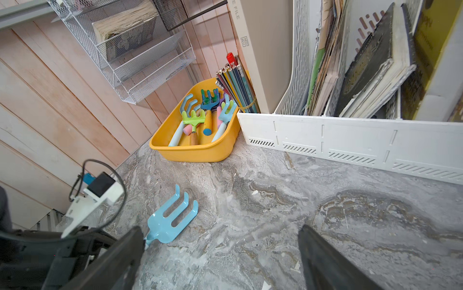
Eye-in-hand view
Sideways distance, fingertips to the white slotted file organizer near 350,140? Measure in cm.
right by 20.1 centimetres
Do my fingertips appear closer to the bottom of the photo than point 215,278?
no
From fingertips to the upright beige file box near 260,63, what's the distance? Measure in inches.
~10.2 inches
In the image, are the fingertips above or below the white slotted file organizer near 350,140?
below
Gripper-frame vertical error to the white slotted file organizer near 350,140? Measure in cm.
down by 2.3 centimetres
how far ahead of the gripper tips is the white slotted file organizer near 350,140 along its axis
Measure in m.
~0.168 metres
